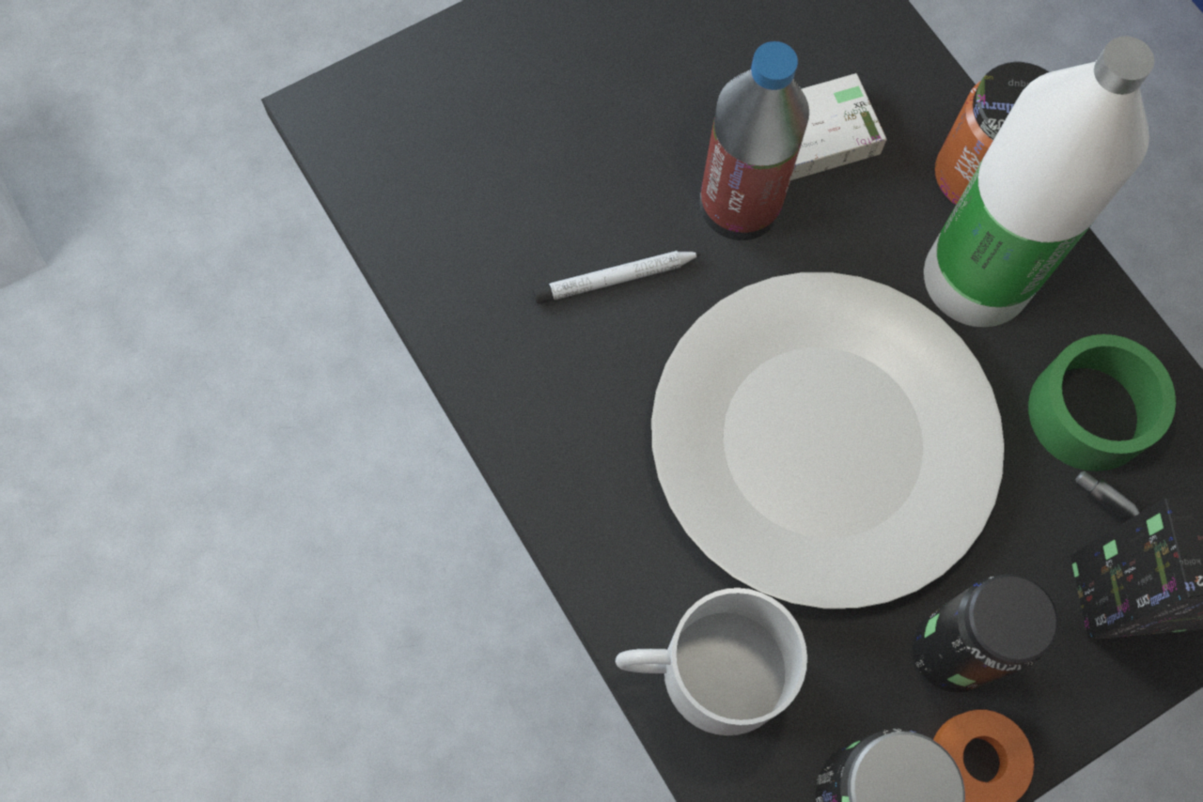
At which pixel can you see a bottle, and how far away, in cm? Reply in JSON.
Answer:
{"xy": [1041, 185], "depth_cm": 84.6}

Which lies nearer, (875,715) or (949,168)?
(875,715)

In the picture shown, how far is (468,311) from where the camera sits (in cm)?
105.0

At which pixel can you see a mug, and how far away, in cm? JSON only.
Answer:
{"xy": [729, 661], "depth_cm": 95.9}

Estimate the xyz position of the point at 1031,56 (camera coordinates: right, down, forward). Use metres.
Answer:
(0.703, -0.563, 2.142)

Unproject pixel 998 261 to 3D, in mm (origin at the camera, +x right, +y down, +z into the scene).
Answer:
(287, -101, 948)

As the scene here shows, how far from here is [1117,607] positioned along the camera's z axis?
3.001 ft

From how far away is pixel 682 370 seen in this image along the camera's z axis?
1.02m

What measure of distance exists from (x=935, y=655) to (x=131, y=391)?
139.2 centimetres

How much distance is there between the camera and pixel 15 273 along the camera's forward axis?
1.97 m

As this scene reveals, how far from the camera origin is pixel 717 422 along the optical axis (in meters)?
1.02

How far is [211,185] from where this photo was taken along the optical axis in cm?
204.3

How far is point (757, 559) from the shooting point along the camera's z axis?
972mm

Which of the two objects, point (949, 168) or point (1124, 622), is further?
point (949, 168)

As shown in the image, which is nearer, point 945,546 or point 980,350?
point 945,546

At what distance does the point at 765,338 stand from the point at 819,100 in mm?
213

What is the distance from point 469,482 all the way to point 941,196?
0.98 m

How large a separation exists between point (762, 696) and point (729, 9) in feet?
1.94

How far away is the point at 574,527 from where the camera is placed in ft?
3.26
